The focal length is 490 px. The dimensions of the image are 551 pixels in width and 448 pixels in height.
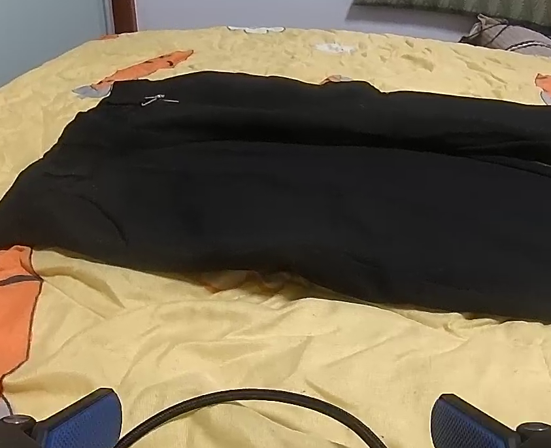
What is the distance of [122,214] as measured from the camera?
286mm

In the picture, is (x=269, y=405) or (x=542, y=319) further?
(x=542, y=319)

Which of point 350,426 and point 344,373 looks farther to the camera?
point 344,373

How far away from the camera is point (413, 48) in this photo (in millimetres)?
732

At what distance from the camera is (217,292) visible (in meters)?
0.243

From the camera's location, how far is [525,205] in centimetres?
27.6

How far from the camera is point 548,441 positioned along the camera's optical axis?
3.19 inches

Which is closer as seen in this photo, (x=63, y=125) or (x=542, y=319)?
(x=542, y=319)

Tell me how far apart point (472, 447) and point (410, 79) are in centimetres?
53.5

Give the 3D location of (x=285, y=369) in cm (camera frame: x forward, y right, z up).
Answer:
(20.0, 0.4, -6.1)

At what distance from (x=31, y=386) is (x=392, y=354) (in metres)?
0.156

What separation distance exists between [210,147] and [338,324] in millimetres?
190

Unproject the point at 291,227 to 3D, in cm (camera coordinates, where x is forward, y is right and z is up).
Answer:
(26.5, 0.8, -0.2)

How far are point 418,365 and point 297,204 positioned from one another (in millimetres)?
122

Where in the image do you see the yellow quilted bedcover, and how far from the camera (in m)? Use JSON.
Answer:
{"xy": [224, 338], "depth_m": 0.214}

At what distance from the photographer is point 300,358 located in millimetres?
204

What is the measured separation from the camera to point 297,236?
0.258 m

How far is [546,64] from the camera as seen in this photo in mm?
733
